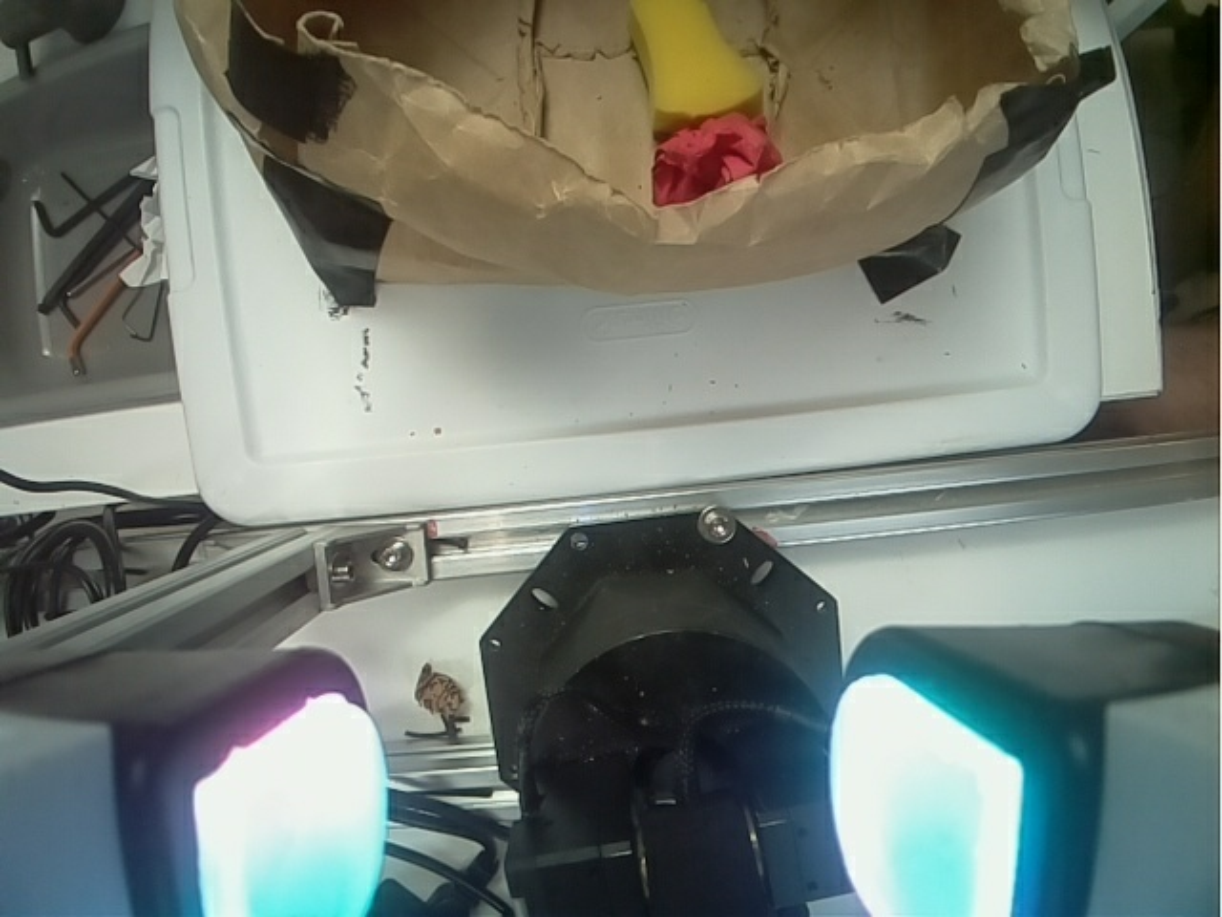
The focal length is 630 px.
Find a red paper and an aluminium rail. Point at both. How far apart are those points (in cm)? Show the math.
Red paper: pixel (711, 155), depth ≈ 22.5 cm
Aluminium rail: pixel (802, 507), depth ≈ 28.5 cm
Gap across the image ≈ 14.1 cm
Depth gap = 28.5 - 22.5 = 6.0 cm
Straight-line distance = √(gap across the image² + depth gap²) = √(14.1² + 6.0²) = 15.3 cm
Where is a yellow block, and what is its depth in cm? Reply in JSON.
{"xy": [692, 60], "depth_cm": 23.7}
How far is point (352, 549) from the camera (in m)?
0.28
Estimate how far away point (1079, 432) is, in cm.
28.1
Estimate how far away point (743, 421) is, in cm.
28.1
